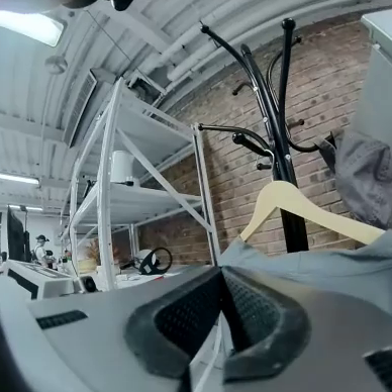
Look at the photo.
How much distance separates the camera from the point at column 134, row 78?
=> 113.6 cm.
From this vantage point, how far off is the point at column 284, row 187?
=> 24.6 cm.
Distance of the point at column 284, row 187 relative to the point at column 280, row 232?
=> 59.0 cm.
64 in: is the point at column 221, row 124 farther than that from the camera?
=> Nope.
